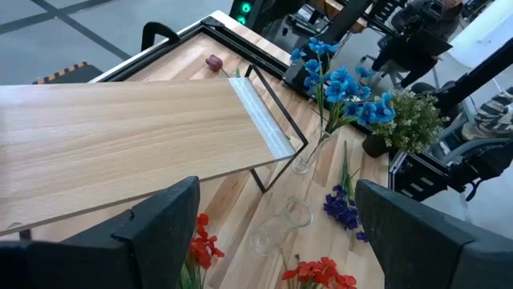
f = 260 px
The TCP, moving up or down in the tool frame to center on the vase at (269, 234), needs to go 257 mm down.
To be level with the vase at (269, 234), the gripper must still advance 296 mm.
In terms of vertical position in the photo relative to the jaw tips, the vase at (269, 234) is further down.
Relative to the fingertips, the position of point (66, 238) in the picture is lower.
